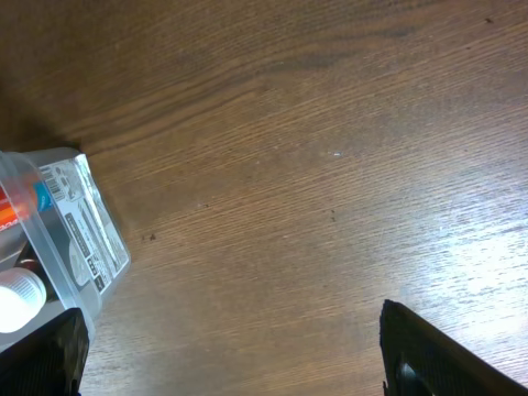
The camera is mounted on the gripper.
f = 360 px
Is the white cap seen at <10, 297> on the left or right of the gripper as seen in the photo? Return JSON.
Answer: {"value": "left"}
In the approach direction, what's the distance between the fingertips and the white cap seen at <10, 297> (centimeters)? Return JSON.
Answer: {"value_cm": 7.2}
